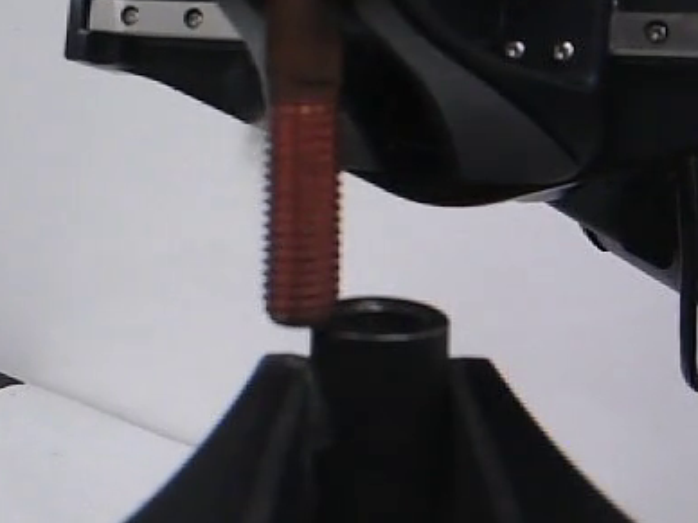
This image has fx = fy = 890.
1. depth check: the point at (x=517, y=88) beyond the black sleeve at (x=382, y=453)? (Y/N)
Y.
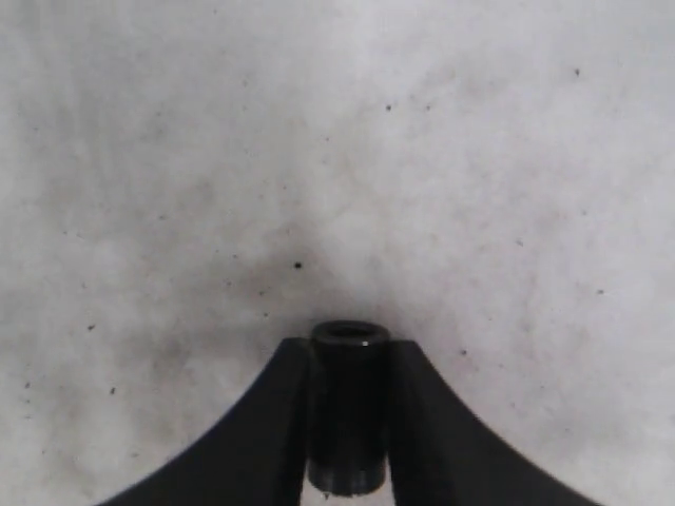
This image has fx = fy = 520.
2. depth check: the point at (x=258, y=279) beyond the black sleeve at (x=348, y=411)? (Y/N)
Y.
